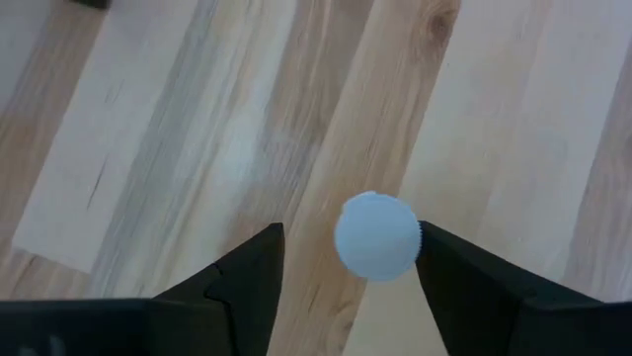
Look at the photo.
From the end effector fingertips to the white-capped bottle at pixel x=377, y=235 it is 1.4 cm.
